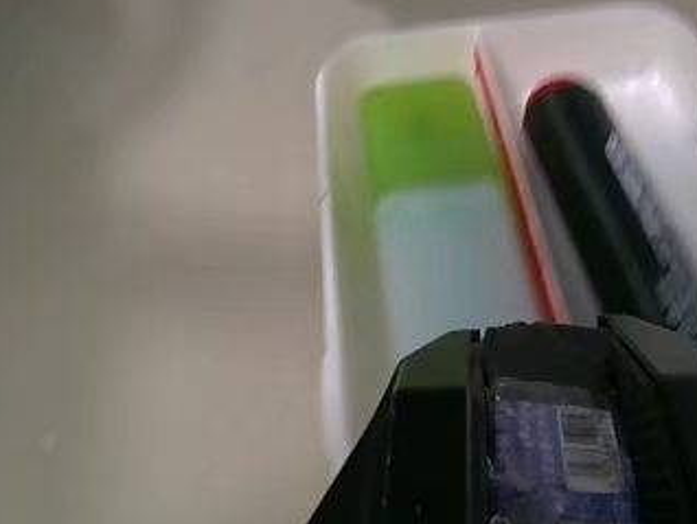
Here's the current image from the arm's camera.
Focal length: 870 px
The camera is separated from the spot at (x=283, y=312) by 7.7 in.
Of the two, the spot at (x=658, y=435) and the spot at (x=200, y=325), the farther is the spot at (x=200, y=325).
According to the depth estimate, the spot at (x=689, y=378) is 2.8 in from the camera.
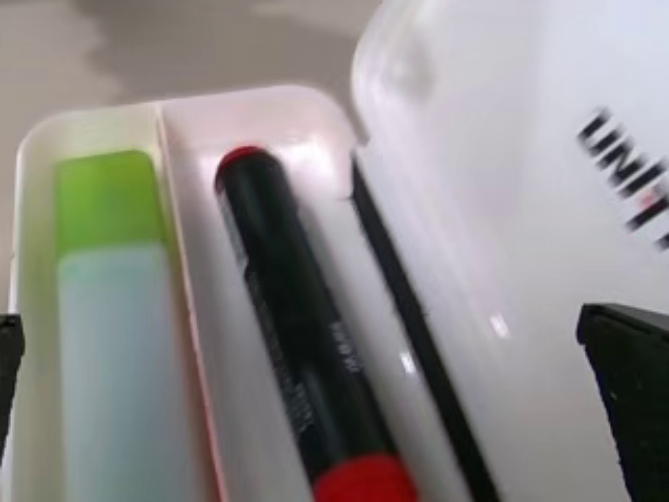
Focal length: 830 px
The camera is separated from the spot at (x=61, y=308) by 7.7 in.
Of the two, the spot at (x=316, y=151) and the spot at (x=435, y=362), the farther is the spot at (x=316, y=151).
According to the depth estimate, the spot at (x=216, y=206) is 9.6 in from the camera.
